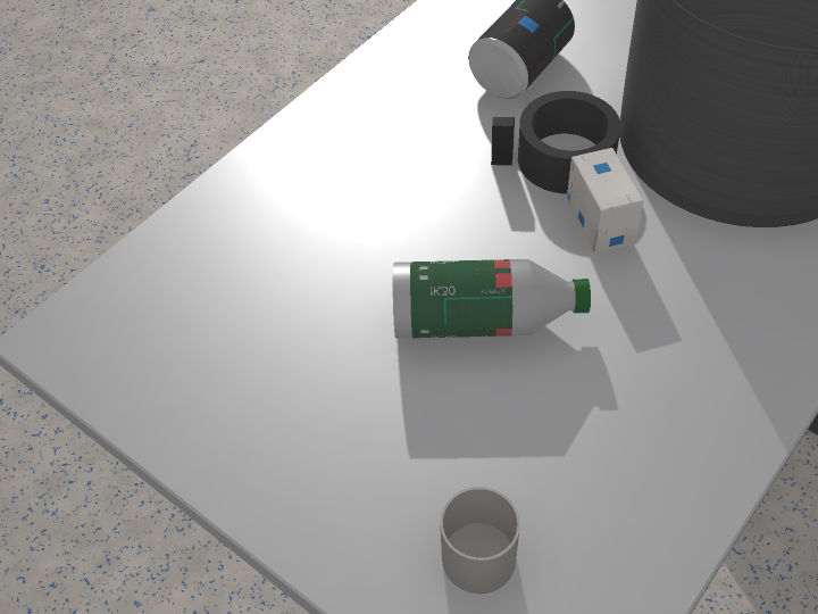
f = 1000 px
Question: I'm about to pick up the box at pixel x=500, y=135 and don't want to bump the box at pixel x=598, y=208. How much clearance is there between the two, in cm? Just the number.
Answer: 7.2

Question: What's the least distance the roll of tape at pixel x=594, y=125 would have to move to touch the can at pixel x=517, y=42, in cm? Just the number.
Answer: 3.8

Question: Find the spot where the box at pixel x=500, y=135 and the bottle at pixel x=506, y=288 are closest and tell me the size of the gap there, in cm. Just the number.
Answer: 16.4

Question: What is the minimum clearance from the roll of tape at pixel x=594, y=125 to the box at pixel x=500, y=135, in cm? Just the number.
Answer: 0.5

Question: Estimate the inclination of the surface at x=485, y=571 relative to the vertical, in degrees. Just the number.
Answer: 0

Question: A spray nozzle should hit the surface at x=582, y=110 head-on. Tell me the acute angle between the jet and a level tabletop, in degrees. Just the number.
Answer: 0

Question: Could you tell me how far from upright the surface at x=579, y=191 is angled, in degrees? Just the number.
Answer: 0

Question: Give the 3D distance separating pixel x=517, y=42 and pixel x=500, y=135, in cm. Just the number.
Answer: 11.4

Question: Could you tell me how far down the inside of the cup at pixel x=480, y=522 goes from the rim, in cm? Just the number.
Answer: 5.6

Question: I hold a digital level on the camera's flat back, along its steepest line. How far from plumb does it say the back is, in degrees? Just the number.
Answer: 52

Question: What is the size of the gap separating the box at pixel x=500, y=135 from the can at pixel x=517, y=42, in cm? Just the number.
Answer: 7.3

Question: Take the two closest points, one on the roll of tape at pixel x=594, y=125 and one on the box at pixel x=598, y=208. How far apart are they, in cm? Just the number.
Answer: 0.7

